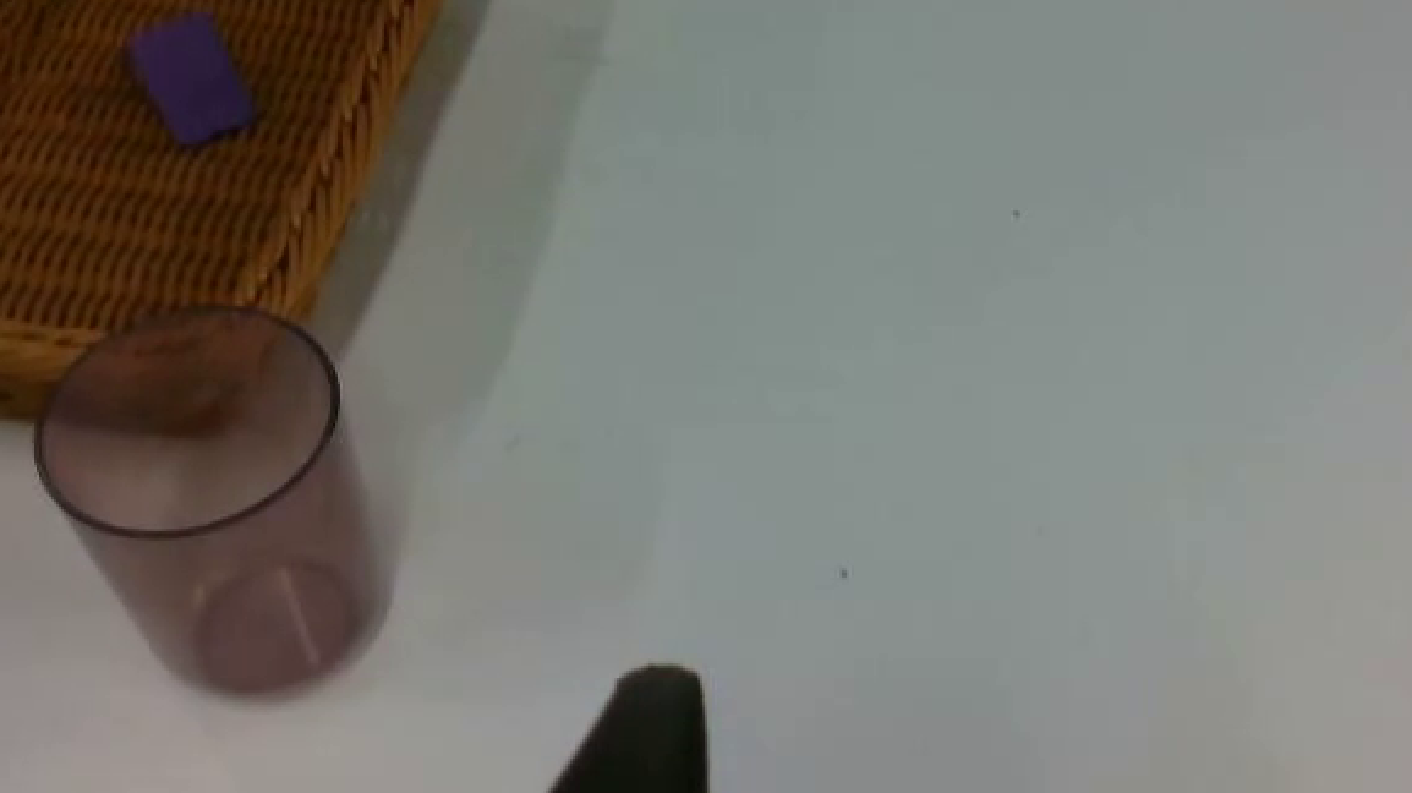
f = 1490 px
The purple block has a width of 1.2 inches.
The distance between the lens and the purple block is 20.9 inches.
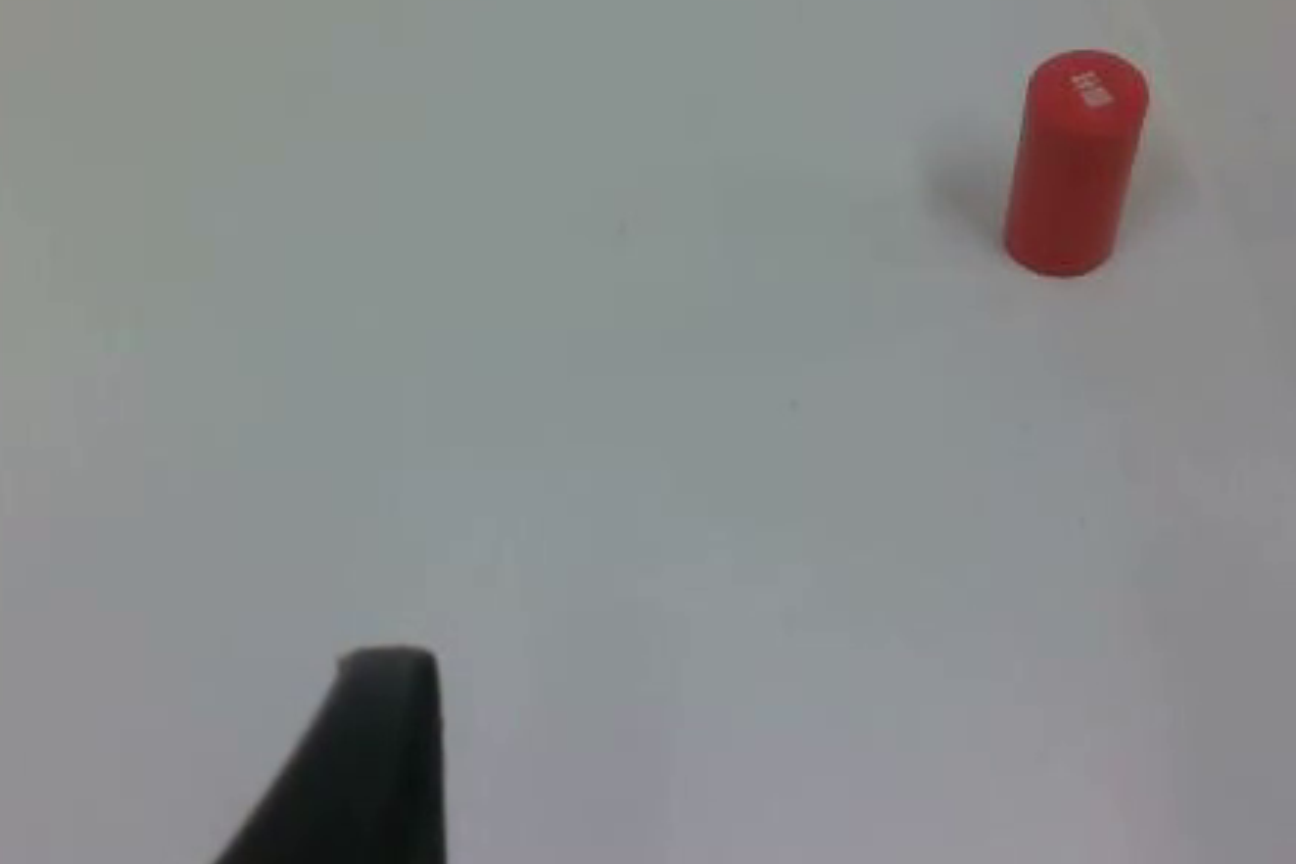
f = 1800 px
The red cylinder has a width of 1.1 inches.
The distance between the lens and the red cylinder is 17.5 inches.
